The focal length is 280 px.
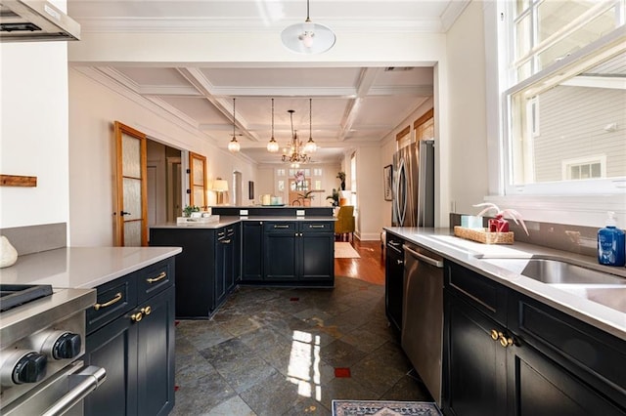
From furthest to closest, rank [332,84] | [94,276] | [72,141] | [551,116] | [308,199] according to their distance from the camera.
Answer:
[308,199] → [332,84] → [72,141] → [551,116] → [94,276]

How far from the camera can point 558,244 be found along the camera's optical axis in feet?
4.94

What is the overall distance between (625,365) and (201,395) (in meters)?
1.94

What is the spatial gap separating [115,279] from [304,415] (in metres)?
1.24

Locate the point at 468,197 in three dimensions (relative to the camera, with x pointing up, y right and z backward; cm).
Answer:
(9, 134, -243)

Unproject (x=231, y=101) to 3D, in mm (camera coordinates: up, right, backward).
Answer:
(1825, -1392, -4793)

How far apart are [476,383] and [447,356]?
0.26 m

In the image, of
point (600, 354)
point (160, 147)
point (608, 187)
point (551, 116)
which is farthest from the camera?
point (160, 147)

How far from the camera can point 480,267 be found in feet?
3.75

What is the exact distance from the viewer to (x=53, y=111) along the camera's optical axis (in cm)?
148

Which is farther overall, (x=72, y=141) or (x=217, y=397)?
(x=72, y=141)

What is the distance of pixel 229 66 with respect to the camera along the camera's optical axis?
2.92 metres

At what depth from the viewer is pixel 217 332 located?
2.56 m

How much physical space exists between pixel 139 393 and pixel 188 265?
1.72 m

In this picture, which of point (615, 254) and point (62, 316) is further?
point (615, 254)

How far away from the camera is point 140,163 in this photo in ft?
13.5

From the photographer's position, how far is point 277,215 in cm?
436

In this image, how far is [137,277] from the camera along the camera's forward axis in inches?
48.3

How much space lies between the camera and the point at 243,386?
71.5 inches

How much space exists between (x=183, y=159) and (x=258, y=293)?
3737mm

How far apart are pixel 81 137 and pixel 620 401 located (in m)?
4.39

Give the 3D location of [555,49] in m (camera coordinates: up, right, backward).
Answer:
(0.91, 1.39, -1.62)

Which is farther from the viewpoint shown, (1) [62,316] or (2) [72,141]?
(2) [72,141]
